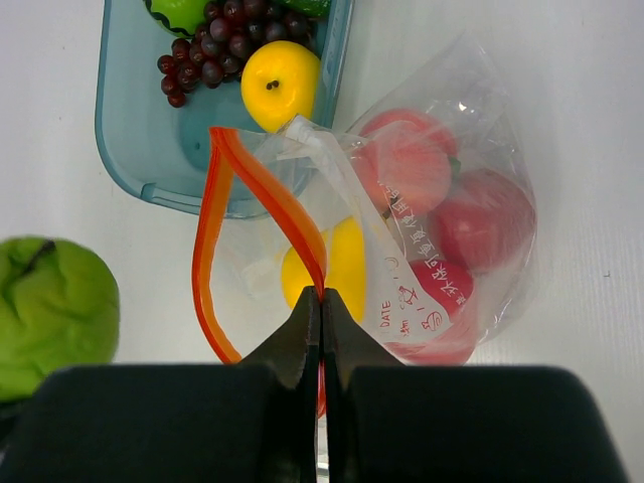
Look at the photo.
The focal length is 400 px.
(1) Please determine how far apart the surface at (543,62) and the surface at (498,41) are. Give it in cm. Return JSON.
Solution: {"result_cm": 4}
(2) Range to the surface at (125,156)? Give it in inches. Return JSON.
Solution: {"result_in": 16}
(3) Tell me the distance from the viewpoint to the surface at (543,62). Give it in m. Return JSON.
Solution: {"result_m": 0.32}
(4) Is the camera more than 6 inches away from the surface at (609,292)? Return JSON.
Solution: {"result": true}
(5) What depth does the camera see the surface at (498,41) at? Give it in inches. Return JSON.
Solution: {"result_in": 13}
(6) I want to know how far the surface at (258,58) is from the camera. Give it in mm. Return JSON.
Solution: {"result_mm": 337}
